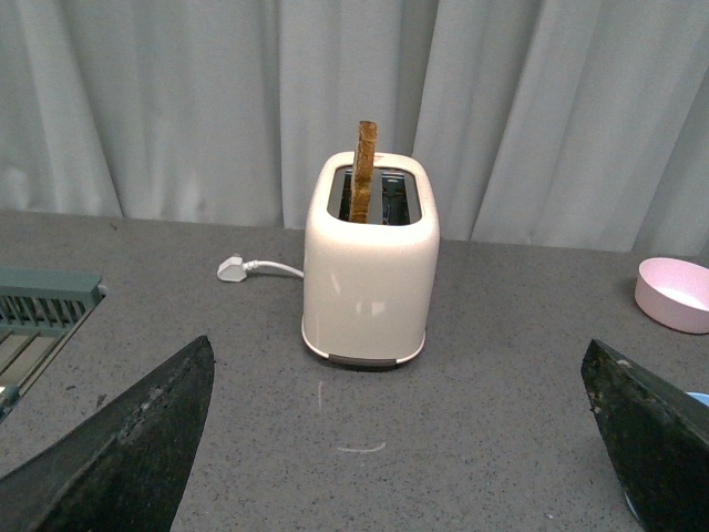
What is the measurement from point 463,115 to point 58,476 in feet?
2.089

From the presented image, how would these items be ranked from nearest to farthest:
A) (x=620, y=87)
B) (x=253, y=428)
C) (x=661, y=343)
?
(x=253, y=428), (x=661, y=343), (x=620, y=87)

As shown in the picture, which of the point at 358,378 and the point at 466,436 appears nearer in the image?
the point at 466,436

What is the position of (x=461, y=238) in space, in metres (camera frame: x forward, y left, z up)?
(0.731, -0.178, 0.056)

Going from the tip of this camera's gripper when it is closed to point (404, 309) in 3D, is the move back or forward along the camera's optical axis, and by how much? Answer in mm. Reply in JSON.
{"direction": "forward", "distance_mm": 326}

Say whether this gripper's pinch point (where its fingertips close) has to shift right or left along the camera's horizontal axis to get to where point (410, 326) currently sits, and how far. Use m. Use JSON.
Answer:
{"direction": "right", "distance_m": 0.047}

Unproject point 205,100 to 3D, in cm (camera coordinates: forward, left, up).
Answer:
(62.6, 21.1, 24.5)

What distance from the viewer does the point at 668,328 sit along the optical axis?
1.834 ft

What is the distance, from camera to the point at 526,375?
0.482 metres

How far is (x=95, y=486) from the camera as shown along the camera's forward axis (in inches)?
2.41

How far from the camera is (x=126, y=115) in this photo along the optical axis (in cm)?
65.7

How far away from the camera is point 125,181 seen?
71.7cm

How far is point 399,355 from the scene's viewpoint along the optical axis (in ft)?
1.516

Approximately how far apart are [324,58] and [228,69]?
0.132 meters

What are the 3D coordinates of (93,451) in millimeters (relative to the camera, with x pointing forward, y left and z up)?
(65, 38, -26)

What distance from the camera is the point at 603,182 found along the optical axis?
65.4cm

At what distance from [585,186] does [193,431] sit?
2.313 feet

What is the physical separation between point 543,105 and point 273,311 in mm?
451

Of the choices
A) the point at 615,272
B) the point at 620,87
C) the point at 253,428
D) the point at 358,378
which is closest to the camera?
the point at 253,428

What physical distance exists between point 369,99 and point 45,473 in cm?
61.5

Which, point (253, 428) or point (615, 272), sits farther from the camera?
point (615, 272)

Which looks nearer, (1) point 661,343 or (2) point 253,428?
(2) point 253,428

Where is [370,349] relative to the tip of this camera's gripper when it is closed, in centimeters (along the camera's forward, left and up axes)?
(35.2, -0.7, -6.0)

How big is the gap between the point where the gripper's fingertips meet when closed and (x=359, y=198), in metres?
0.313

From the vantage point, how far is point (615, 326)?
55.9cm

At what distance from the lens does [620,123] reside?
605 millimetres

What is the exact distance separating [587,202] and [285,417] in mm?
550
